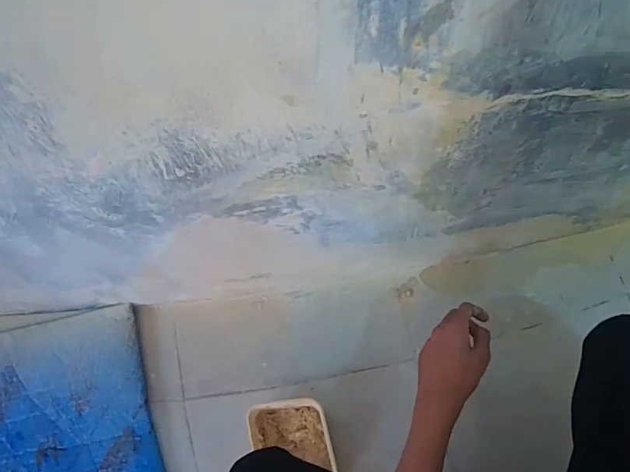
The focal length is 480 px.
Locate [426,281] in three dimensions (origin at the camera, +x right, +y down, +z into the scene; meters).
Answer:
(0.189, 0.080, 0.809)

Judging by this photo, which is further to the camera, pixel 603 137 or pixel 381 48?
pixel 603 137

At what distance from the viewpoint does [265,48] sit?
367 millimetres

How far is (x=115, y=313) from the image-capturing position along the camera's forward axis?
32.24 inches

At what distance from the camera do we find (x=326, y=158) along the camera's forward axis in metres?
0.511

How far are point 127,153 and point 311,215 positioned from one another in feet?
0.821

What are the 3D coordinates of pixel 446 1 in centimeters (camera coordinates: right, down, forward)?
(9.6, -18.4, 33.3)

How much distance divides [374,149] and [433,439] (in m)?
0.309

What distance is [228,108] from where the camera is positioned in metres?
0.427

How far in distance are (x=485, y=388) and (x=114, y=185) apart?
2.003 ft

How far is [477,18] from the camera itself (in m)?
0.349

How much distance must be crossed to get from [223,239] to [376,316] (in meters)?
0.282

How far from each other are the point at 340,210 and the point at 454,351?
22.6 cm

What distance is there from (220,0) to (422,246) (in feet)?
1.693

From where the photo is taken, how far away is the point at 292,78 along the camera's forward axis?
0.399 m

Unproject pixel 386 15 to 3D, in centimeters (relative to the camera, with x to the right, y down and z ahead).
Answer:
(5.0, -17.1, 34.5)

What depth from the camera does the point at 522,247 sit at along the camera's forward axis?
805mm

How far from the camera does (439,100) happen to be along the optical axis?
0.441 m

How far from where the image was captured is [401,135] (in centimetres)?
48.7
